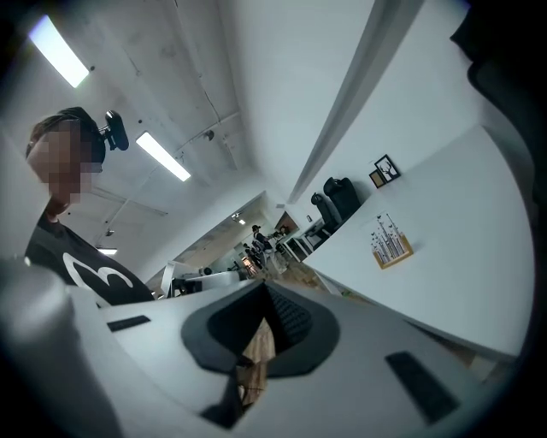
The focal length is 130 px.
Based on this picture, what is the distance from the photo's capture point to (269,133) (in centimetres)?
160.5

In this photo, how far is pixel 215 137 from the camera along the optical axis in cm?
211.4

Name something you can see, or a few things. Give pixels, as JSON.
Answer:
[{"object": "holder", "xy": [391, 244]}]

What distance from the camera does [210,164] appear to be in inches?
104.62

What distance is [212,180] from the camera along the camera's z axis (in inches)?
122.86

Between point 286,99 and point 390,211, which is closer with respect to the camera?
point 390,211

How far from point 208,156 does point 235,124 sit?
0.881 metres

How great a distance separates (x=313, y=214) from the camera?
253.5 centimetres

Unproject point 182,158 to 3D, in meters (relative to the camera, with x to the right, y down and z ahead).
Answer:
(-1.538, -1.024, 1.870)

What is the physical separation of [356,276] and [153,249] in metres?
4.293

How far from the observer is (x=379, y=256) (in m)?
0.284

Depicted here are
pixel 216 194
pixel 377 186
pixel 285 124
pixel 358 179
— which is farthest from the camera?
pixel 216 194

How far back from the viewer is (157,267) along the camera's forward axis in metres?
2.664

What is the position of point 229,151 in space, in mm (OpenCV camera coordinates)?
(-883, -1393, 2493)

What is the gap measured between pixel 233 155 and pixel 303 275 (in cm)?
299.4

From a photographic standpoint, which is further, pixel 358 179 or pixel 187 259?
pixel 187 259

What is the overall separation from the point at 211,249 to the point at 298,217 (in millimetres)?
3361

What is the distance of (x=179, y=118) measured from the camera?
138.2cm
